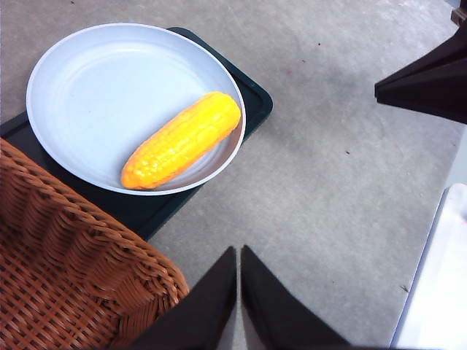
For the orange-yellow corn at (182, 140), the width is 4.5 centimetres.
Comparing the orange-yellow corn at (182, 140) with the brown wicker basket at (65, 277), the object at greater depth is the orange-yellow corn.
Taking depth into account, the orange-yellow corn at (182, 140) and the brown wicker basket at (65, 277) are 14.4 centimetres apart.
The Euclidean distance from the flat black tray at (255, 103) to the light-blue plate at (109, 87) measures 16.6 centimetres.
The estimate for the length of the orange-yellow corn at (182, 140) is 13.7 centimetres.
